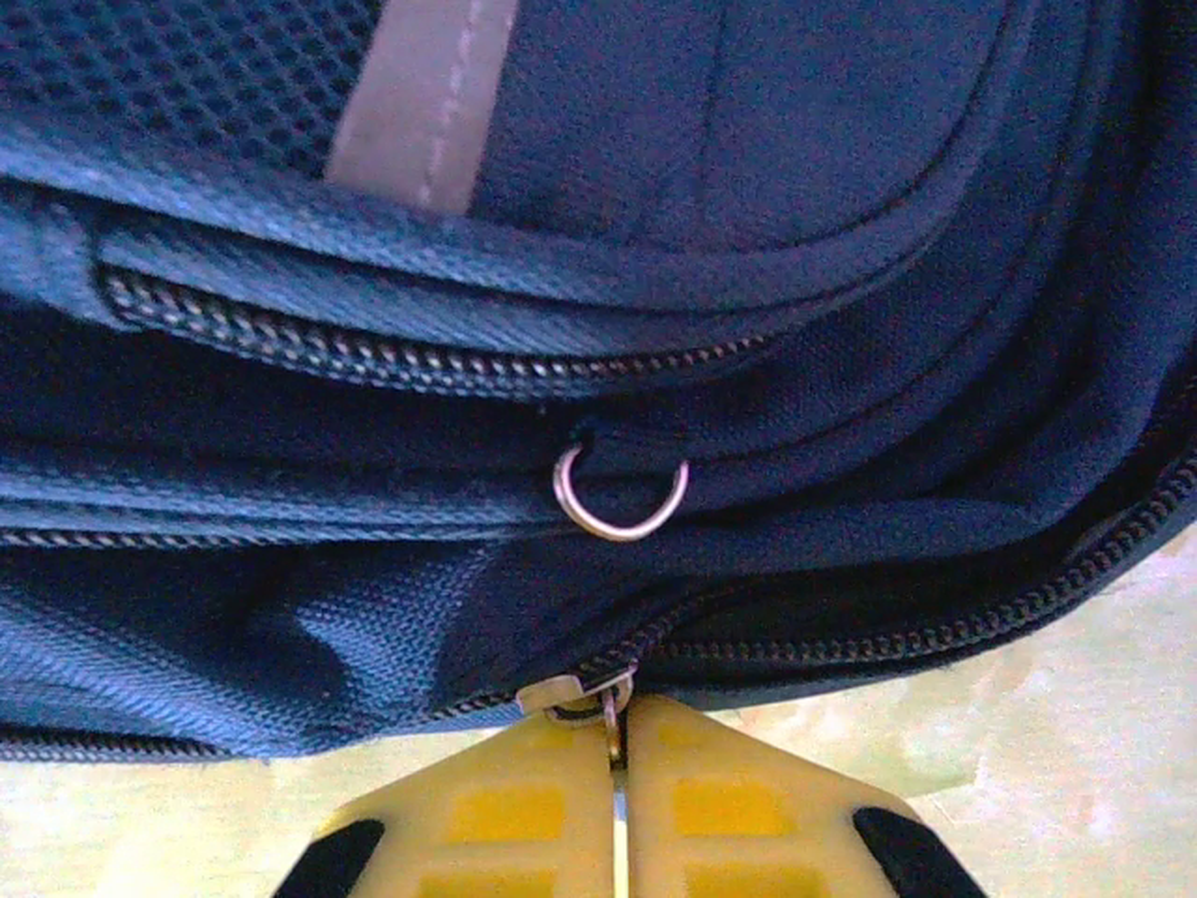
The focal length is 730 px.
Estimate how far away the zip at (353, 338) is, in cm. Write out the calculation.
Actual span ≈ 5.2 cm
Edges: (116, 314), (695, 375)
Span in the image = sqrt((695 - 116)^2 + (375 - 314)^2) = 582 px
Depth = focal length * actual span / span in the image = 730 * 5.2 / 582 = 6.5 cm
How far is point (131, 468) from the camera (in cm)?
6.3
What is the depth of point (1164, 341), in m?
0.098
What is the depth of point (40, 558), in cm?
6.8
